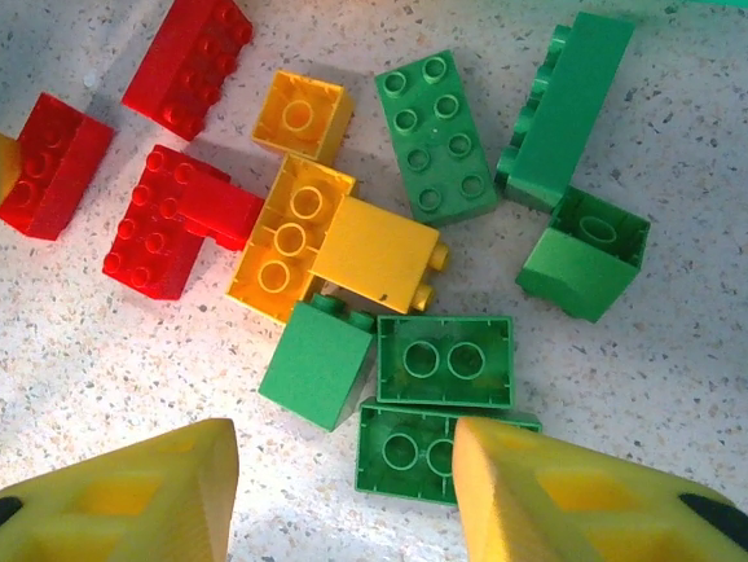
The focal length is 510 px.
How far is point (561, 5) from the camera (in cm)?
20.6
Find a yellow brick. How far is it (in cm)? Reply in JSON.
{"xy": [377, 254], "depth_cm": 18.2}
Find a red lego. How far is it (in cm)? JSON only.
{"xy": [193, 53], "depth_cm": 21.6}
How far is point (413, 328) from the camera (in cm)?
18.9
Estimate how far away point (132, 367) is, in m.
0.239
